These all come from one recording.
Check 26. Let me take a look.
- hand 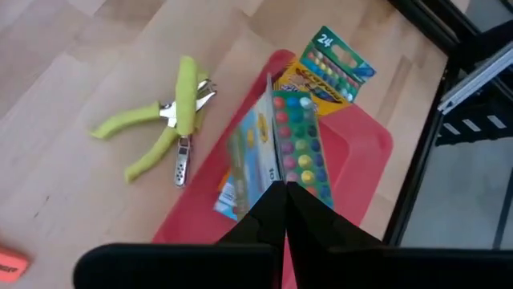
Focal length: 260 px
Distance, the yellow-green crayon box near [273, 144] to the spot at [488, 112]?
60.8 cm
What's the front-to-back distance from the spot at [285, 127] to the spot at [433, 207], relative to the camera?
132.9 cm
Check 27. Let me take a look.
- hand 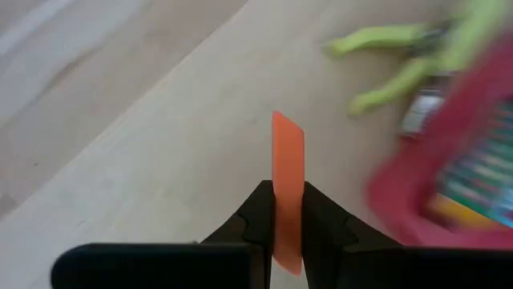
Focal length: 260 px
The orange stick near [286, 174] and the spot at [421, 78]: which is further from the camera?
the spot at [421, 78]
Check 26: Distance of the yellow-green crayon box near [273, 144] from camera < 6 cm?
no
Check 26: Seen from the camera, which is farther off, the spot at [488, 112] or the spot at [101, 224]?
the spot at [488, 112]
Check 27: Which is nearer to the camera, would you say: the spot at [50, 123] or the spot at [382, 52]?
the spot at [50, 123]
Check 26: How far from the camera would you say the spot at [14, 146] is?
24.8 cm
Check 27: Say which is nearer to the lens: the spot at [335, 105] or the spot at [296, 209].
the spot at [296, 209]
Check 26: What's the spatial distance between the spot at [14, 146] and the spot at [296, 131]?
28.1 cm
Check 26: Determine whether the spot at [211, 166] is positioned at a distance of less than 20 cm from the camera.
no
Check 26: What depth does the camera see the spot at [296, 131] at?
13.4 cm
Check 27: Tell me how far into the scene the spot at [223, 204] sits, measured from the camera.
21.1 cm
